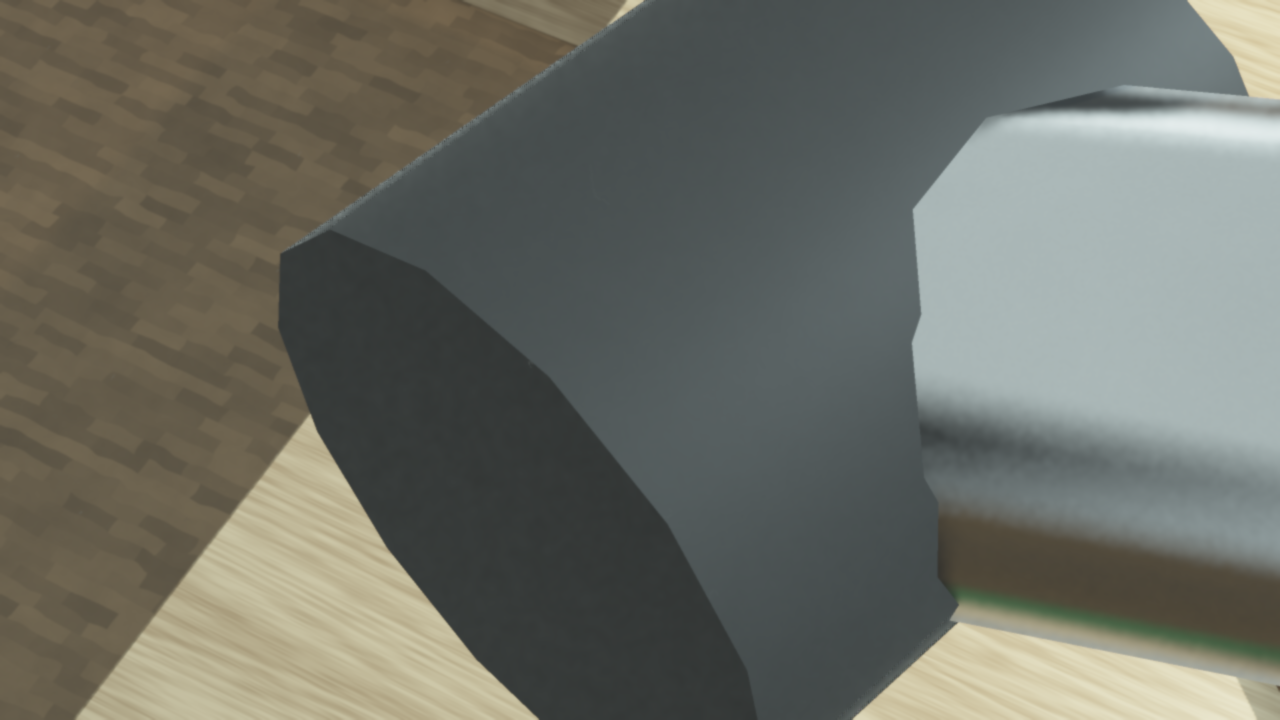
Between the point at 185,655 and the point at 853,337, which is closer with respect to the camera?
the point at 853,337

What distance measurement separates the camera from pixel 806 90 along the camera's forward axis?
321 mm

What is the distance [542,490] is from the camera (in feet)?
1.042

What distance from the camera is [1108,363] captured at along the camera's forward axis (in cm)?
29.9

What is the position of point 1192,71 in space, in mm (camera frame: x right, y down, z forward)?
(79, -41, 335)

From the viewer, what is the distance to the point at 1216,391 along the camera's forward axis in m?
0.293

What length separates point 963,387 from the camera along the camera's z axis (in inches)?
12.14

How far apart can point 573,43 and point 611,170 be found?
1911 millimetres

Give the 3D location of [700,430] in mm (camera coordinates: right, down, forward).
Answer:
(8, 9, 297)

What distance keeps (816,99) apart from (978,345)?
0.136 feet

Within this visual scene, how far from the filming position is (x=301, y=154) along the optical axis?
2131mm

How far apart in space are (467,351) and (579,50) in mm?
64

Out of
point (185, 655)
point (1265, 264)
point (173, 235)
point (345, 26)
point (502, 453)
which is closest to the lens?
point (1265, 264)

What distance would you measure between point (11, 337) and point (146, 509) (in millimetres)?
224

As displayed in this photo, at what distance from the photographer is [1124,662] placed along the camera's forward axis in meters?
0.991

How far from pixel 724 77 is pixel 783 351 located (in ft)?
0.140

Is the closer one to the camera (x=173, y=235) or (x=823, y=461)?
(x=823, y=461)

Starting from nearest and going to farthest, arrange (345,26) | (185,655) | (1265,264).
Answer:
(1265,264) → (185,655) → (345,26)

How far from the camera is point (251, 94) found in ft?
7.139

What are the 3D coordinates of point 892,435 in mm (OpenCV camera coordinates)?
(33, 10, 310)

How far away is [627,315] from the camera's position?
29.8 cm

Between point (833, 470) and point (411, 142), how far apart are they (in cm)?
186.0
